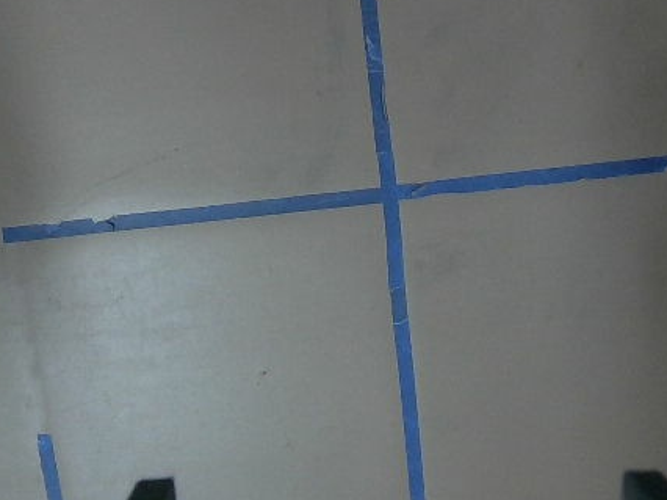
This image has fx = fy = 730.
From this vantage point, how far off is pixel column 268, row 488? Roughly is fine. 50 centimetres.
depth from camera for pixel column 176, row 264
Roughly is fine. 47 centimetres.
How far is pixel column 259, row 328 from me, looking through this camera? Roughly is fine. 48 centimetres.
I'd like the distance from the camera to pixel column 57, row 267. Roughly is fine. 47 centimetres.
